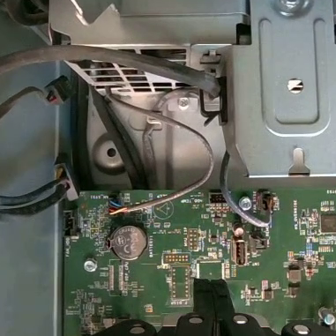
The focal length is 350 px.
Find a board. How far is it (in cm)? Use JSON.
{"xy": [160, 291], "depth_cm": 21.0}
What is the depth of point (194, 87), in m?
0.20
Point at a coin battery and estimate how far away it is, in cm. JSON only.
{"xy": [126, 242], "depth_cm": 20.5}
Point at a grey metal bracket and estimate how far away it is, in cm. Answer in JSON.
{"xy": [292, 81], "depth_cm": 13.6}
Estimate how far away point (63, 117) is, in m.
0.22
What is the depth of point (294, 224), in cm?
21.4
